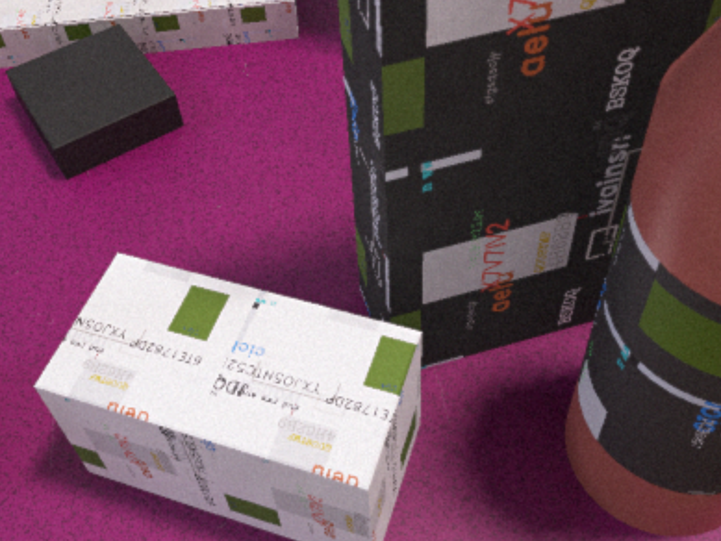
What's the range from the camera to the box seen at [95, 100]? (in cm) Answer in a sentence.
Seen from the camera, the box seen at [95, 100] lies at a depth of 48.3 cm.
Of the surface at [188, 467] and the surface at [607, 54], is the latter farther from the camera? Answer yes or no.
No
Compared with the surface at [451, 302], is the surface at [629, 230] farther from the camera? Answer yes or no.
No
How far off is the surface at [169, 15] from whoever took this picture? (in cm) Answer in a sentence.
From where the picture was taken, the surface at [169, 15] is about 52.4 cm away.
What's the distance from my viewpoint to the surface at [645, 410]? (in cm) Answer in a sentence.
The surface at [645, 410] lies at roughly 29.9 cm from the camera.
